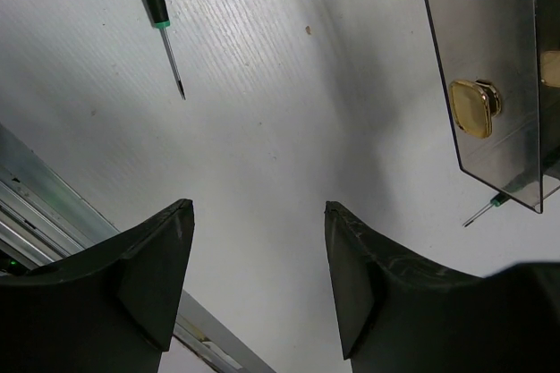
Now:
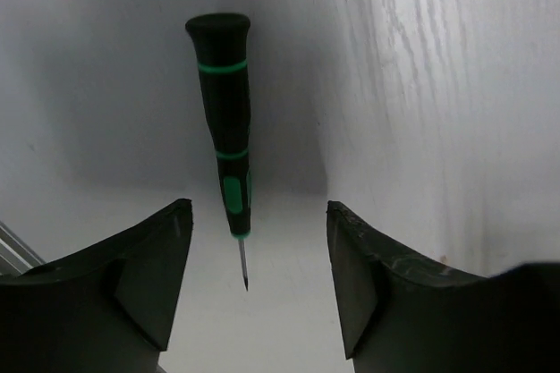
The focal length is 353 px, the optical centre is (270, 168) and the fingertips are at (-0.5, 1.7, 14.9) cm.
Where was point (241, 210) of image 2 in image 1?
out of view
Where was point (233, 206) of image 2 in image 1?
out of view
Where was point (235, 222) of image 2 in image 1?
[155, 5]
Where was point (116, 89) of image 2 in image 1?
out of view
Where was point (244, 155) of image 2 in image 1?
out of view
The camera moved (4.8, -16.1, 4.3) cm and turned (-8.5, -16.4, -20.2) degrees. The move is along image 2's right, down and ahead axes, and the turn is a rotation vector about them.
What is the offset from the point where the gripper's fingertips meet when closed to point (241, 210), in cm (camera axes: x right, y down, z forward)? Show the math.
In image 1: out of view, so can't triangulate
Depth: about 15.2 cm
Right of the camera = (x - centre x) * depth / focal length = (241 - 270) * 15.2 / 353 = -1.2 cm
Down from the camera = (y - centre y) * depth / focal length = (210 - 168) * 15.2 / 353 = 1.8 cm
From the fingertips = (right, down, depth) - fingertips = (-1.2, 1.8, 15.2) - (-0.5, 1.7, 14.9) = (-0.7, 0.1, 0.3) cm
If I closed now, would that point be between the fingertips? yes
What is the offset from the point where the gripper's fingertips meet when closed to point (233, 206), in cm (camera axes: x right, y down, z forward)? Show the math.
In image 1: out of view, so can't triangulate
Depth: about 14.9 cm
Right of the camera = (x - centre x) * depth / focal length = (233 - 270) * 14.9 / 353 = -1.6 cm
Down from the camera = (y - centre y) * depth / focal length = (206 - 168) * 14.9 / 353 = 1.6 cm
From the fingertips = (right, down, depth) - fingertips = (-1.6, 1.6, 14.9) - (-0.5, 1.7, 14.9) = (-1.1, -0.1, 0.0) cm
If I closed now, would that point be between the fingertips? yes
